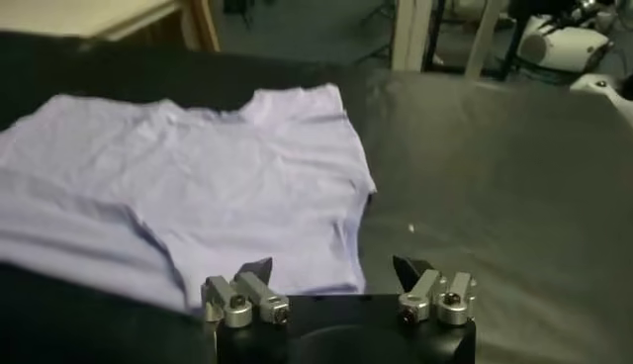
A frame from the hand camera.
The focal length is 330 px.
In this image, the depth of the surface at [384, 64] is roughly 249cm.
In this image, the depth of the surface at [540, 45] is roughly 225cm.
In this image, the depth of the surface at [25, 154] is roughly 45cm.
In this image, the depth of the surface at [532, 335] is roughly 28cm.
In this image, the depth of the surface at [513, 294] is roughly 30cm.
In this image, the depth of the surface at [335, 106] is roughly 53cm.
